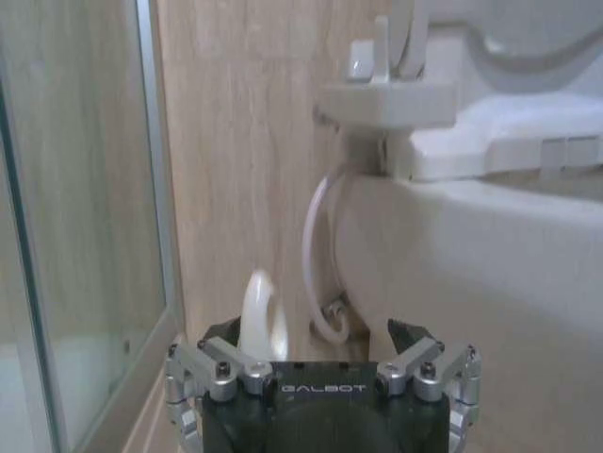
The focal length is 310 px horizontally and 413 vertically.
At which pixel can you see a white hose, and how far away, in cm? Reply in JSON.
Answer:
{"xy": [308, 270], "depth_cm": 50.0}

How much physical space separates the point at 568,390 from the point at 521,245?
0.07 m

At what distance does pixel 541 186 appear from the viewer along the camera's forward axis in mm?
378

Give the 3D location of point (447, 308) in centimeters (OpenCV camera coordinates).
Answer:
(13.1, 5.4, 28.0)

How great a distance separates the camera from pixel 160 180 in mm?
660

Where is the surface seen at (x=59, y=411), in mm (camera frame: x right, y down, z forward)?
(-315, 175, 392)

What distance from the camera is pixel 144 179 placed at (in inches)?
25.29

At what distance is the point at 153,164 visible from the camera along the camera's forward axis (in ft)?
2.17

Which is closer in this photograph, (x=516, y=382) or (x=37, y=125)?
(x=516, y=382)

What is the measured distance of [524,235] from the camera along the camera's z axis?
213 millimetres

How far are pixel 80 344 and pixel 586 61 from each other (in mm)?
773

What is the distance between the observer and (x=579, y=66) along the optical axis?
41.5 centimetres

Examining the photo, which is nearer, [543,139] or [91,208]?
[543,139]

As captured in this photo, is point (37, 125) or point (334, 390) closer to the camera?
point (334, 390)

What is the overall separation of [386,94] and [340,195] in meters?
0.31

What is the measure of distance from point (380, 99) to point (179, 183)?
0.55 metres

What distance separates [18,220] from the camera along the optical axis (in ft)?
1.11

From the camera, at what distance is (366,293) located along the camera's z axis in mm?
455

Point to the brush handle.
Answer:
(261,316)
